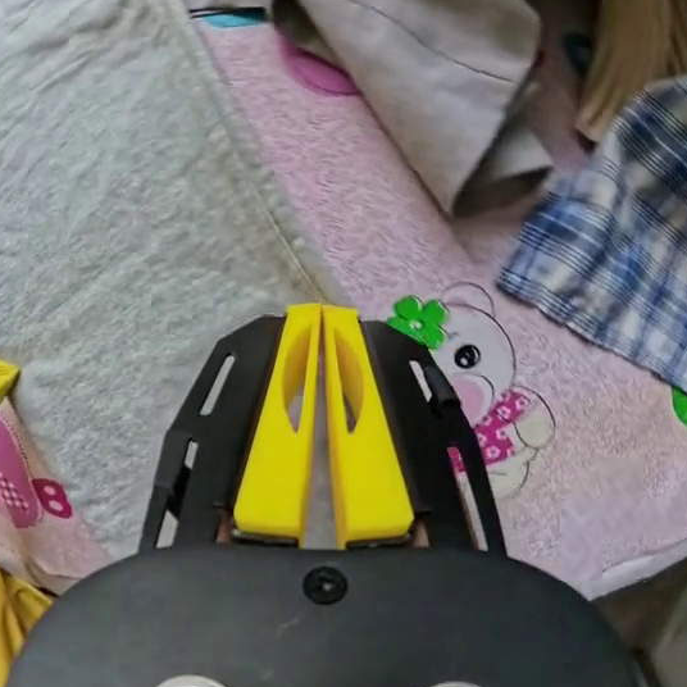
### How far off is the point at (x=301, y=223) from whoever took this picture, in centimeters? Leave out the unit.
19.4

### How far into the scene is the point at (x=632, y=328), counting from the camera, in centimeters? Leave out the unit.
20.0

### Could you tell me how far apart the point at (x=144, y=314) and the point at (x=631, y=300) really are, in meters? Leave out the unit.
0.322

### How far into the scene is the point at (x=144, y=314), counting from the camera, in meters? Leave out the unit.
0.208

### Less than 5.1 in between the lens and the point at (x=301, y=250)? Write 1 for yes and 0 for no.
0

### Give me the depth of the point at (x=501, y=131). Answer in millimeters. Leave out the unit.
164

